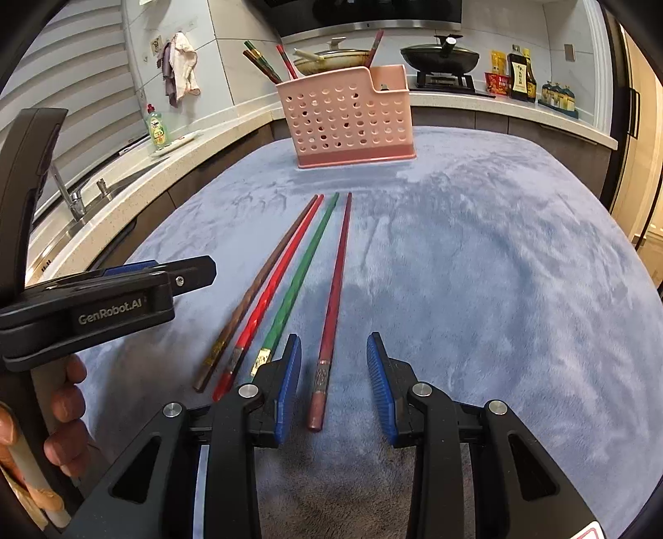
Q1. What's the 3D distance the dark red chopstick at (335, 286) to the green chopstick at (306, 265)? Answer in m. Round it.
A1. Looks like 0.04 m.

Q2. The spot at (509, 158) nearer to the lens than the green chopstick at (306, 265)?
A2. No.

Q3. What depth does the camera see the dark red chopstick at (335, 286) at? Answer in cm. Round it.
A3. The dark red chopstick at (335, 286) sits about 18 cm away.

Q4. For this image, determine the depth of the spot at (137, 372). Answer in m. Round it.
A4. It's 0.16 m away.

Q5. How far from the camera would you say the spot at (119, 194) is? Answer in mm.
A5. Maybe 374 mm.

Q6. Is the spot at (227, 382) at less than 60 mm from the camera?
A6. No.

